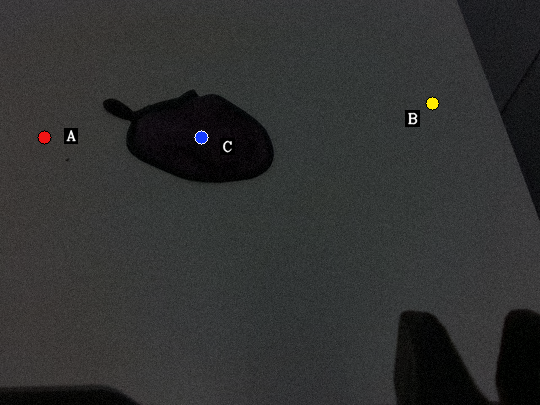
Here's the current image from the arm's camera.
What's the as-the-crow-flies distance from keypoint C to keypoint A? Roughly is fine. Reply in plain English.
I get 18 cm.

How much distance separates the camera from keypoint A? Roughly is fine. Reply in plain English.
Roughly 58 cm from the viewpoint.

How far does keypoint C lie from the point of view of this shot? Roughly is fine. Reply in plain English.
Keypoint C sits about 57 cm away.

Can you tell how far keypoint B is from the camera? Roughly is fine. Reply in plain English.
I'd estimate 65 cm.

